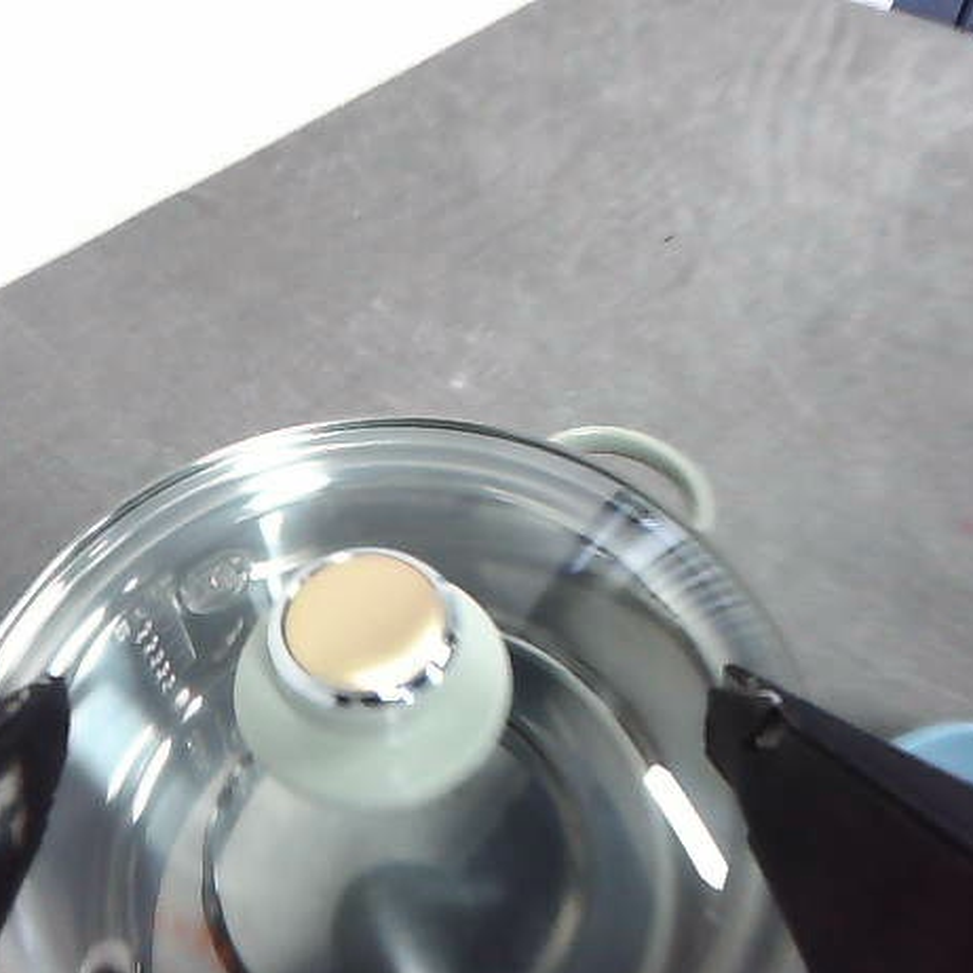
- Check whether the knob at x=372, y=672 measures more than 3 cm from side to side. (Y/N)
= Y.
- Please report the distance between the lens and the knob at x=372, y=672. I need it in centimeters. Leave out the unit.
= 22.3
